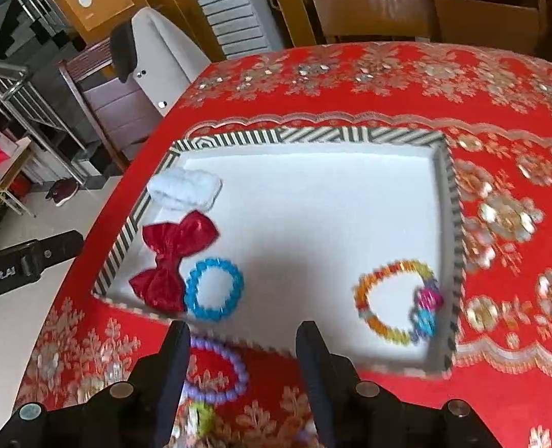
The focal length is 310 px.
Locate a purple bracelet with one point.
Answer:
(220, 375)

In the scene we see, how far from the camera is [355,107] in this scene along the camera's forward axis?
0.394 meters

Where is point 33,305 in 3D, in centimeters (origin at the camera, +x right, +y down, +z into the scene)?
(-146.3, 47.5, 144.5)

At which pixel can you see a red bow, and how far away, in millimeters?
(174, 266), 299 millimeters

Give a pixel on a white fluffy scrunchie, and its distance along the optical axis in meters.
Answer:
(187,187), 0.333 meters

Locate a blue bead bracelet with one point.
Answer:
(215, 291)

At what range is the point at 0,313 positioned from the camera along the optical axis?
1.509 meters

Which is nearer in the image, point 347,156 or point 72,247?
point 72,247

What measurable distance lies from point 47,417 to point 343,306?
0.219 metres

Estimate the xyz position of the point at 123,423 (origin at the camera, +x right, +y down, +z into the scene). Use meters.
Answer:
(-0.037, 0.050, 0.061)

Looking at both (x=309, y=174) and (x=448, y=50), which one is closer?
(x=309, y=174)

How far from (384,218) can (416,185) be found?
2.10 inches

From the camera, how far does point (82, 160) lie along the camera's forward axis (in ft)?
6.334

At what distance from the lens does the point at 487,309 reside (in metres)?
0.205

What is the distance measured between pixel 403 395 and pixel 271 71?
52.4 centimetres

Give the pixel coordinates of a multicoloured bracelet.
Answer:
(398, 302)

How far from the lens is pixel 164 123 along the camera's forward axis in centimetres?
52.2

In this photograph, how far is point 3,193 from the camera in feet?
6.710

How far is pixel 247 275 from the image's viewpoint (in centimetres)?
28.2

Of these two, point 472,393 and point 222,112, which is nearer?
point 472,393

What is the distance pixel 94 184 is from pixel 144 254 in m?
2.017

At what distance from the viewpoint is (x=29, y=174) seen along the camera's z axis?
2300 mm
